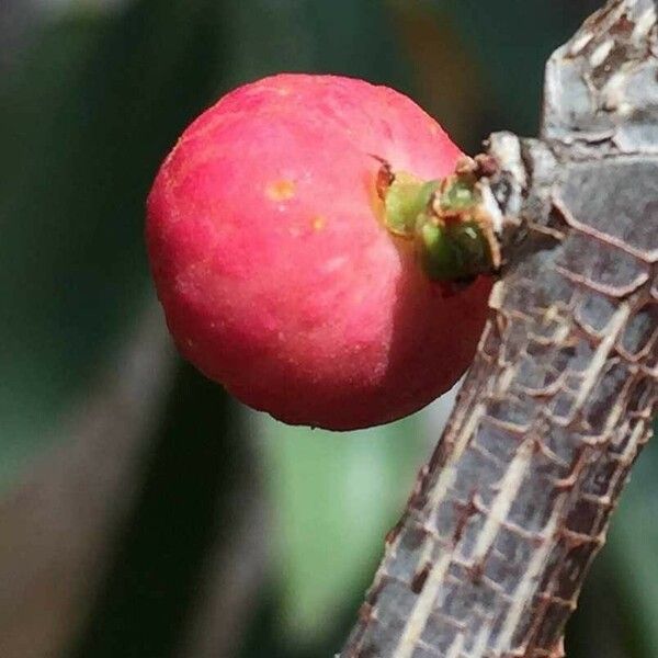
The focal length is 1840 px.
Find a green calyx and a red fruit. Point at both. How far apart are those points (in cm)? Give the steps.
Green calyx: pixel (442, 224), depth ≈ 5.9 cm
Red fruit: pixel (307, 252), depth ≈ 6.0 cm
Difference across the image ≈ 0.4 cm
Depth difference = 6.0 − 5.9 = 0.1 cm
Straight-line distance = √(difference across the image² + depth difference²) = √(0.4² + 0.1²) = 0.4 cm
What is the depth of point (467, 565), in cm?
5.8
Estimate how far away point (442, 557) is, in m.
0.058
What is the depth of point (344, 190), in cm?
6.0
